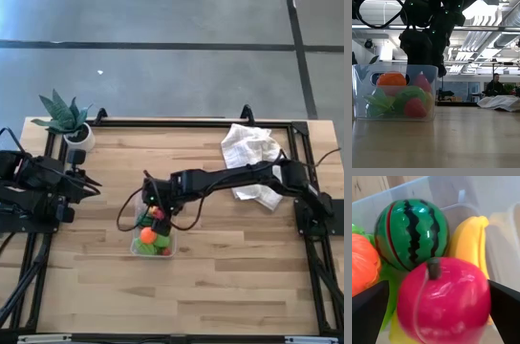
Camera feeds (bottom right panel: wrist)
Quick one: how much further out is the yellow banana @ (471,237) than the red apple-like fruit @ (443,299)? No need to be exact.

34 mm

I wonder if the surface at (497,258) is further away from the camera than the surface at (445,334).

yep

What depth would a depth sensor at the camera report for the striped watermelon @ (410,231)? No need to be exact.

95 mm

Please tell me the depth of the surface at (423,259) as seen from the camera. No need to be exact.

102 mm

i need the depth for the surface at (491,230)
No need to be exact.

157 mm

how far the striped watermelon @ (410,231) from the yellow banana @ (471,237)
No need to be exact.

45 mm

What's the camera depth reading for the surface at (430,291)? No need to be exact.

79 mm

